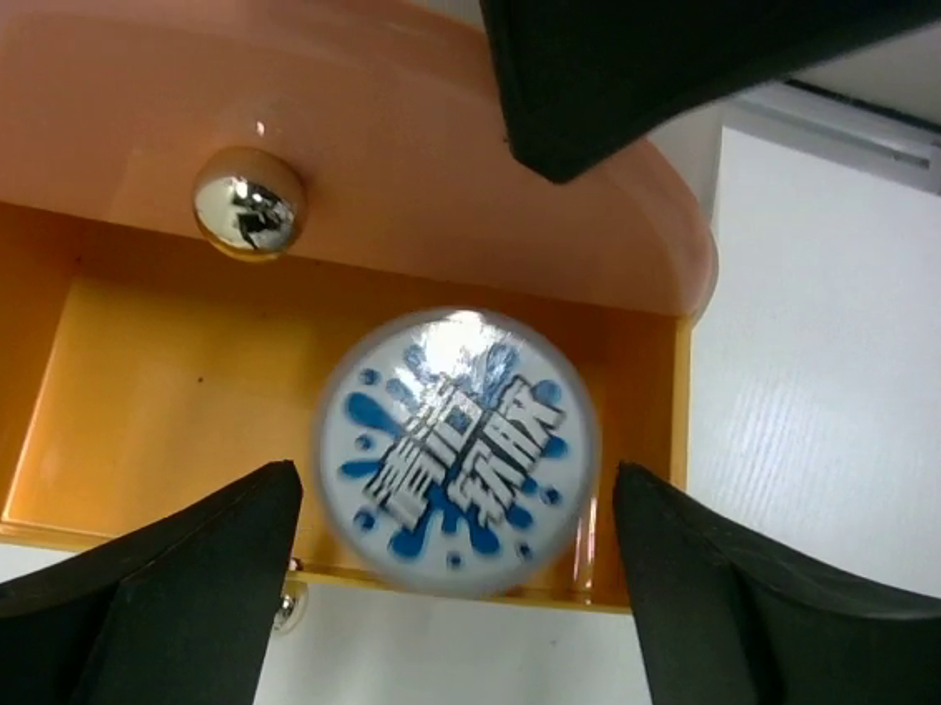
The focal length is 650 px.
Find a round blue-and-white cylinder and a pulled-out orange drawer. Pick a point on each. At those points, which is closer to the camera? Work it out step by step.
Round blue-and-white cylinder: at (452, 452), depth ≈ 16.7 cm
Pulled-out orange drawer: at (141, 415), depth ≈ 23.4 cm
Depths: 16.7 < 23.4
Closer to the camera: round blue-and-white cylinder
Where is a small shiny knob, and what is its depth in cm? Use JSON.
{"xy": [248, 201], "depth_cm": 12.7}
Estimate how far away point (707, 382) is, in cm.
35.4
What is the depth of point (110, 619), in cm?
7.5
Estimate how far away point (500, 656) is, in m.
0.316
